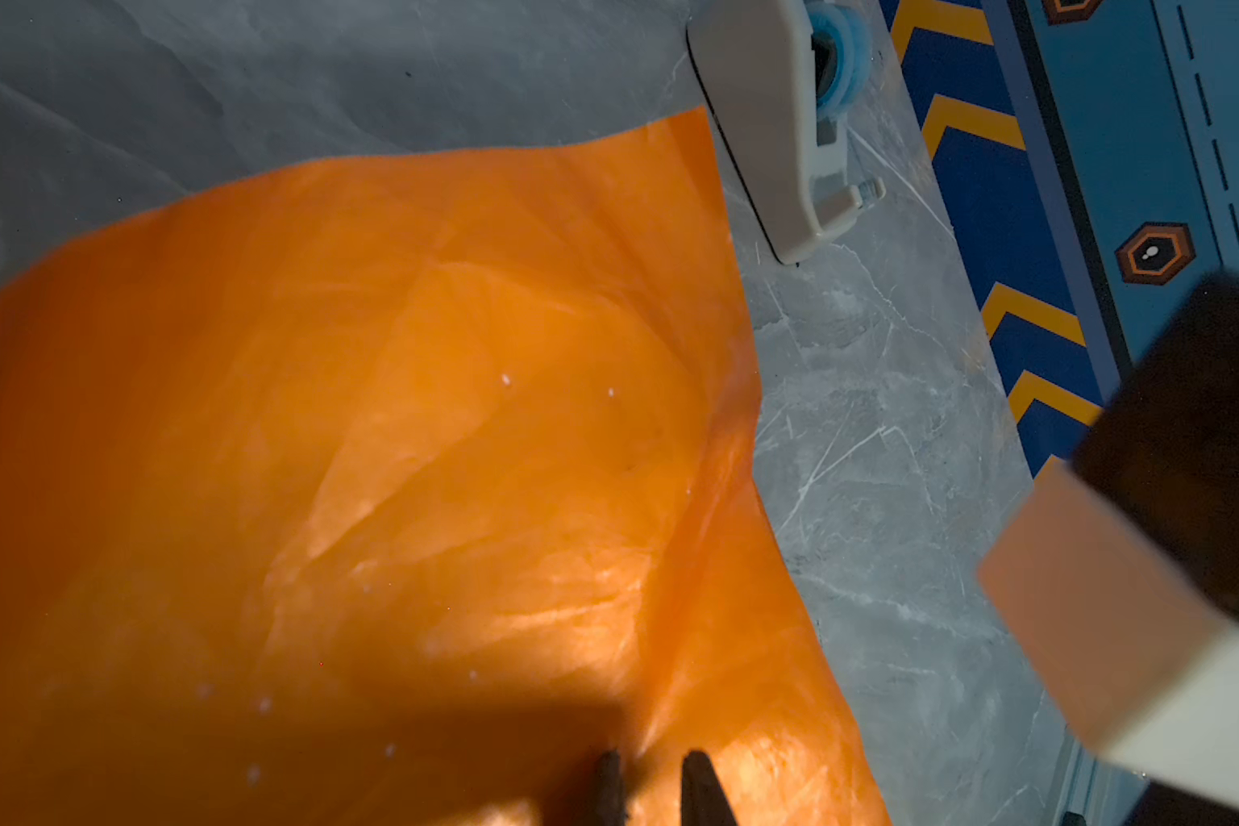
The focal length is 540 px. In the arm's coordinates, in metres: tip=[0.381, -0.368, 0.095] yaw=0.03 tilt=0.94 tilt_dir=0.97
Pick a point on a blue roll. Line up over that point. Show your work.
Blue roll: at (858, 59)
Spot straight below the gripper: (657, 782)
Gap right in the picture ≈ 0.130 m
Gap up in the picture ≈ 0.256 m
Picture right, in the arm's axes = (cos(yaw), sin(yaw)) = (cos(0.03), sin(0.03)) = (1.000, 0.030)
Picture up, in the arm's axes = (-sin(yaw), cos(yaw)) = (-0.030, 1.000)
Move = gap right * picture right + gap up * picture up = 0.130 * (1.000, 0.030) + 0.256 * (-0.030, 1.000) = (0.122, 0.260) m
Target = tip + move = (0.381, -0.368) + (0.122, 0.260) = (0.503, -0.108) m
Length of the move = sqrt(0.122^2 + 0.260^2) = 0.287 m
Lined up to begin with (within 0.02 m)? 0.287 >= 0.02, so no
